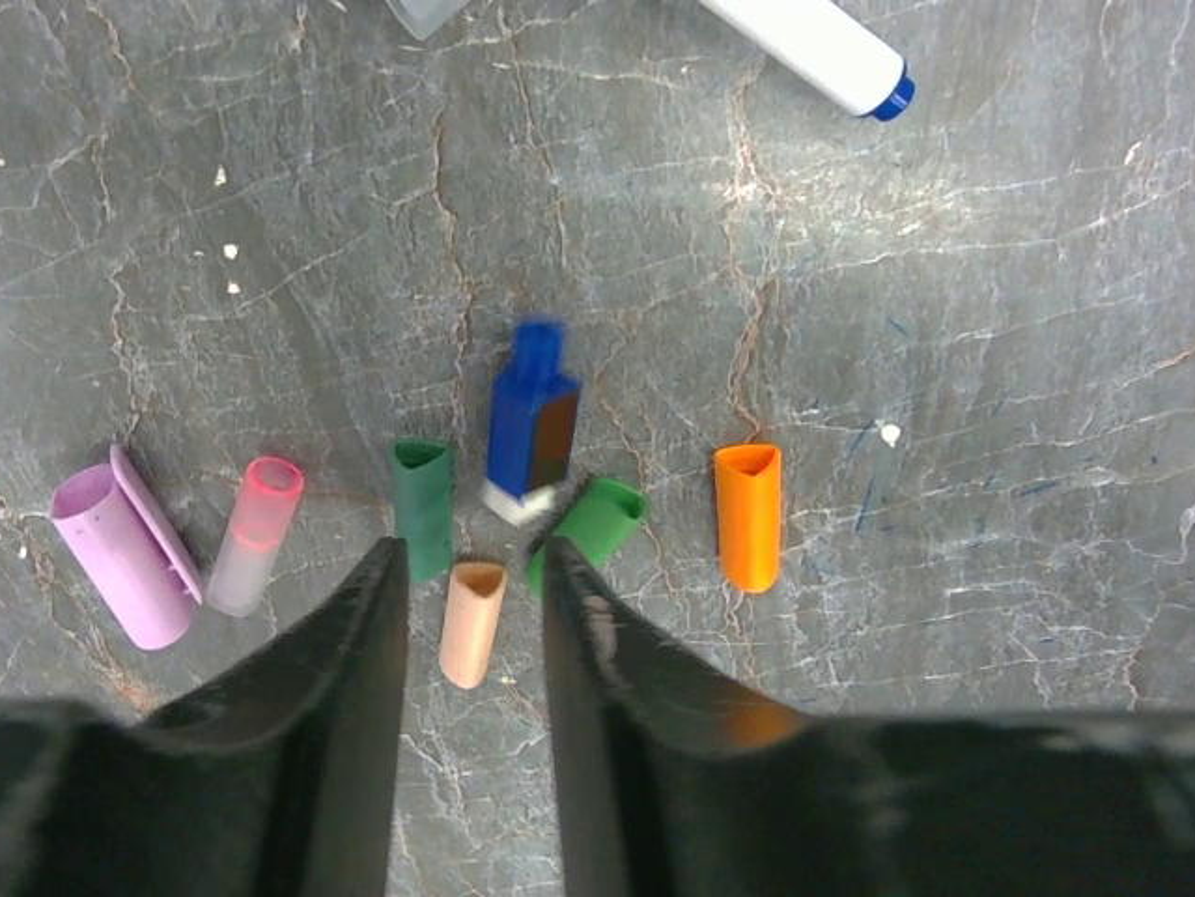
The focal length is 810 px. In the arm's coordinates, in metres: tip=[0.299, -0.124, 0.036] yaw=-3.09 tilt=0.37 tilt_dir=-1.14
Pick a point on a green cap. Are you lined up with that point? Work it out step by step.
Green cap: pixel (421, 456)
Going straight down, the gripper lands at: (489, 488)
Gap right in the picture ≈ -0.015 m
Gap up in the picture ≈ 0.006 m
Picture right, in the arm's axes = (cos(yaw), sin(yaw)) = (cos(-3.09), sin(-3.09)) = (-0.999, -0.052)
Picture up, in the arm's axes = (-sin(yaw), cos(yaw)) = (0.052, -0.999)
Move = gap right * picture right + gap up * picture up = -0.015 * (-0.999, -0.052) + 0.006 * (0.052, -0.999) = (0.015, -0.005) m
Target = tip + move = (0.299, -0.124) + (0.015, -0.005) = (0.314, -0.129) m
Distance to move = sqrt(0.015^2 + (-0.005)^2) = 0.016 m
Lined up (within 0.02 m)? 0.016 < 0.02, so yes
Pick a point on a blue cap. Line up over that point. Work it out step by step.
Blue cap: pixel (899, 101)
Going straight down, the gripper lands at: (489, 488)
Gap right in the picture ≈ 0.062 m
Gap up in the picture ≈ 0.076 m
Picture right, in the arm's axes = (cos(yaw), sin(yaw)) = (cos(-3.09), sin(-3.09)) = (-0.999, -0.052)
Picture up, in the arm's axes = (-sin(yaw), cos(yaw)) = (0.052, -0.999)
Move = gap right * picture right + gap up * picture up = 0.062 * (-0.999, -0.052) + 0.076 * (0.052, -0.999) = (-0.058, -0.079) m
Target = tip + move = (0.299, -0.124) + (-0.058, -0.079) = (0.241, -0.203) m
Distance to move = sqrt((-0.058)^2 + (-0.079)^2) = 0.098 m
Lined up to begin with (within 0.02 m)? 0.098 >= 0.02, so no
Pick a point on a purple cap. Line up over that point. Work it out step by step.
Purple cap: pixel (107, 514)
Going straight down, the gripper lands at: (489, 488)
Gap right in the picture ≈ -0.077 m
Gap up in the picture ≈ -0.003 m
Picture right, in the arm's axes = (cos(yaw), sin(yaw)) = (cos(-3.09), sin(-3.09)) = (-0.999, -0.052)
Picture up, in the arm's axes = (-sin(yaw), cos(yaw)) = (0.052, -0.999)
Move = gap right * picture right + gap up * picture up = -0.077 * (-0.999, -0.052) + (-0.003) * (0.052, -0.999) = (0.077, 0.007) m
Target = tip + move = (0.299, -0.124) + (0.077, 0.007) = (0.376, -0.117) m
Distance to move = sqrt(0.077^2 + 0.007^2) = 0.077 m
Lined up to begin with (within 0.02 m)? 0.077 >= 0.02, so no
